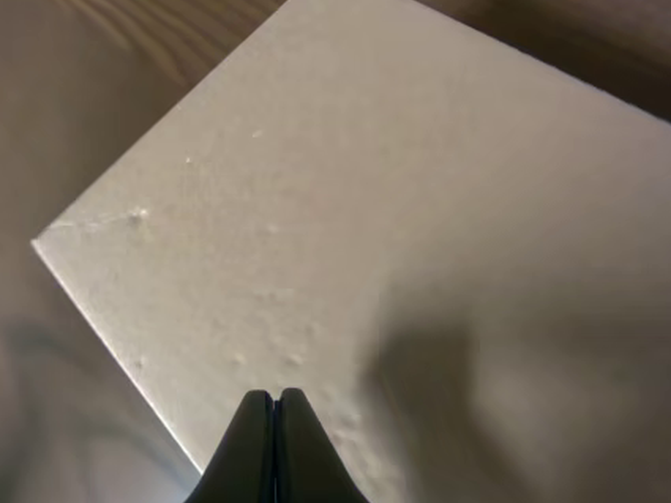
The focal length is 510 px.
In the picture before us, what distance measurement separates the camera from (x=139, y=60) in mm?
327

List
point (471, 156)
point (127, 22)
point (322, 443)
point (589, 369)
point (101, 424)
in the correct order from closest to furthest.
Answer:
point (322, 443) < point (589, 369) < point (471, 156) < point (101, 424) < point (127, 22)

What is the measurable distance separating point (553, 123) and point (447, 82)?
2.9cm

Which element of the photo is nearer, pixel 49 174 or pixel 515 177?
pixel 515 177

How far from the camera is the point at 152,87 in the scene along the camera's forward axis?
31.9cm

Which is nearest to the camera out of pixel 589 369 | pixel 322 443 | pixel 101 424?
pixel 322 443

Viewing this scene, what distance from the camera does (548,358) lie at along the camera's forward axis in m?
0.12

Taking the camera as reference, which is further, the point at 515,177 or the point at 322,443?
the point at 515,177

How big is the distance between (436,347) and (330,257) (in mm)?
34

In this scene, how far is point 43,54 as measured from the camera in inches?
14.34

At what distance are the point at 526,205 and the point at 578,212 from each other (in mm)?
11

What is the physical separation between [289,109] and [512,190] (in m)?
0.06

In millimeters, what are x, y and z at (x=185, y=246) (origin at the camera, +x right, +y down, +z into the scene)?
(-41, -1, 135)

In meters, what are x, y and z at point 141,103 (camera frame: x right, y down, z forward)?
(-0.127, -0.097, 0.321)

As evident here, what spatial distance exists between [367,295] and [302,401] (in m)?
0.04

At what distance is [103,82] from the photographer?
13.22 inches

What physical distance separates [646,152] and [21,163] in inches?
15.18

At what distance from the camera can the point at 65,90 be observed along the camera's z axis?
349mm

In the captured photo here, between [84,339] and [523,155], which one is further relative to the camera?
[84,339]

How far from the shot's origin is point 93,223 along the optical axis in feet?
0.45

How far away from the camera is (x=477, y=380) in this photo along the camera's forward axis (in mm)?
119

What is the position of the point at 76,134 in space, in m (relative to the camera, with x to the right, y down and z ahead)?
(-0.182, -0.082, 0.339)

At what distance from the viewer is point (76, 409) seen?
12.04 inches
